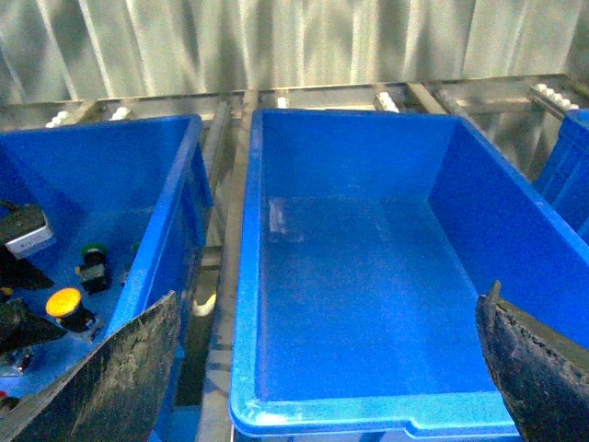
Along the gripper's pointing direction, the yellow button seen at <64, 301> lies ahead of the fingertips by 238 mm.
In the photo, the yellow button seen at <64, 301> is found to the left of the gripper.
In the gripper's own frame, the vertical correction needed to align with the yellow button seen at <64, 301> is 212 mm down.
